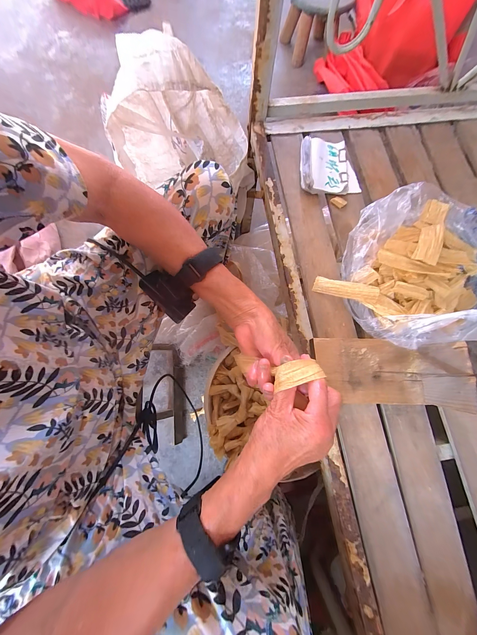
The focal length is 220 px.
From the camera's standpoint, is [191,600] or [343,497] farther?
[343,497]

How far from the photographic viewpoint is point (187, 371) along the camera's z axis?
25.84 inches

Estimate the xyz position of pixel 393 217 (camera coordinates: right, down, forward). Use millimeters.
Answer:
(237, -153, 343)

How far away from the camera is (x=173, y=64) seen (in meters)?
0.290

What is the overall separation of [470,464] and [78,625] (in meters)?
0.452

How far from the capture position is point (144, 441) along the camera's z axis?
1.039ft

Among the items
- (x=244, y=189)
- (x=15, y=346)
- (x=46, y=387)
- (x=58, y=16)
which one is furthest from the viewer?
(x=58, y=16)

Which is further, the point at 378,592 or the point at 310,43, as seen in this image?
the point at 310,43

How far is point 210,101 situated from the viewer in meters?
0.382

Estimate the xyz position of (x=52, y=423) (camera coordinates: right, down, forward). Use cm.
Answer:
(-16.5, 9.4, 19.9)

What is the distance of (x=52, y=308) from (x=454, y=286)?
514 mm

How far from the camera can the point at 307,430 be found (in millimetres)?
202

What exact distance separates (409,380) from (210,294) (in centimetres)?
29.0

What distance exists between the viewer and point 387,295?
0.325m

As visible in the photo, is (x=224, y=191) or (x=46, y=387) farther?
(x=224, y=191)

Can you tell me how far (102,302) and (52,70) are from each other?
1184 mm

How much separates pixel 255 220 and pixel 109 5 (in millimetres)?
937

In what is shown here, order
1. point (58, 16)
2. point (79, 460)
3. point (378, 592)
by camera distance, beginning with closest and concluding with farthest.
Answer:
point (79, 460), point (378, 592), point (58, 16)

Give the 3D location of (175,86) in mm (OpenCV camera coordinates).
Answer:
(-83, -306, 295)

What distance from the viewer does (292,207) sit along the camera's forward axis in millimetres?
379

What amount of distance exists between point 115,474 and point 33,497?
0.102 meters

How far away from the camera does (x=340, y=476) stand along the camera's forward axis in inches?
11.45

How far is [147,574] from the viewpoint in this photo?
0.187 meters
